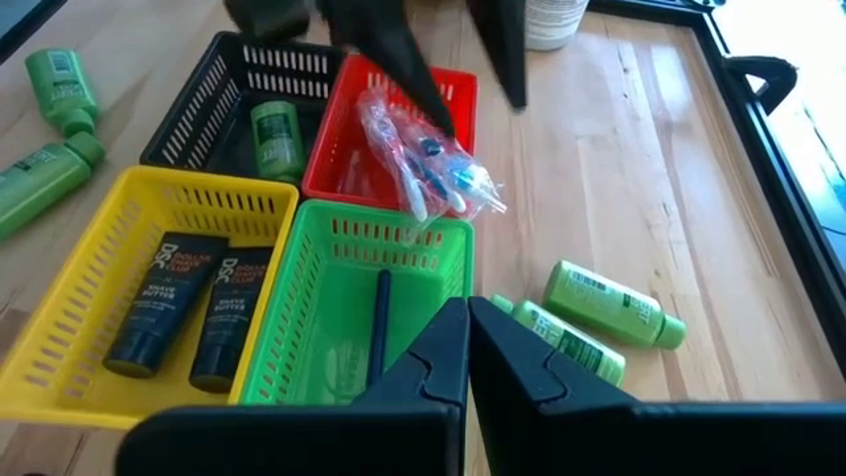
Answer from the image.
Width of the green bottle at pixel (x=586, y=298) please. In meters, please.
0.036m

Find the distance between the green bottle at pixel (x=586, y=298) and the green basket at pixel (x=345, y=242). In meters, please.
0.174m

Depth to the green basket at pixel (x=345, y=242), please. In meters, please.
0.301m

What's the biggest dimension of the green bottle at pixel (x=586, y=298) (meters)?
0.100m

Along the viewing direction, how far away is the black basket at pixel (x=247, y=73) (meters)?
0.384m

